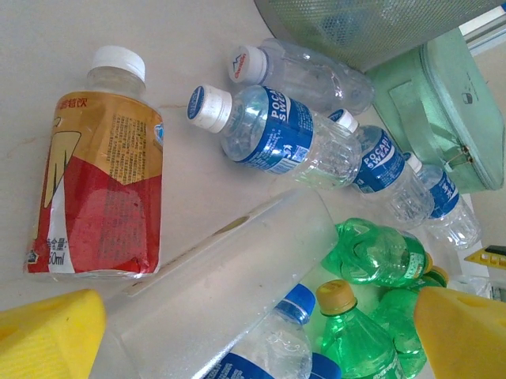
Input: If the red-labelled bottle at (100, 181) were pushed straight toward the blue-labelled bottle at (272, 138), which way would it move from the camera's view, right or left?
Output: Right.
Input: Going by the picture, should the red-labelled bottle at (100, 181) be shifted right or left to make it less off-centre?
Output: Right.
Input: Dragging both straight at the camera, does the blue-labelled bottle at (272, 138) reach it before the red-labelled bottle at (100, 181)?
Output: No.
